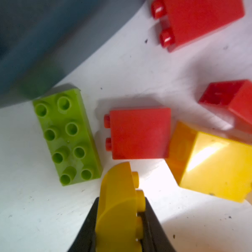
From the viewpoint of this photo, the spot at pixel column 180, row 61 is 9.4 cm away.
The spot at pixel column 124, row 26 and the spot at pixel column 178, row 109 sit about 6.4 cm from each other.
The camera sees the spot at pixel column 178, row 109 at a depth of 10.2 cm.
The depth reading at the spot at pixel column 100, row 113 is 10.4 cm.
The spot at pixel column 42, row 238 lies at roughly 13.0 cm from the camera.
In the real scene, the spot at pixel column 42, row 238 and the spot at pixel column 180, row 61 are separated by 18.2 cm, point to point.
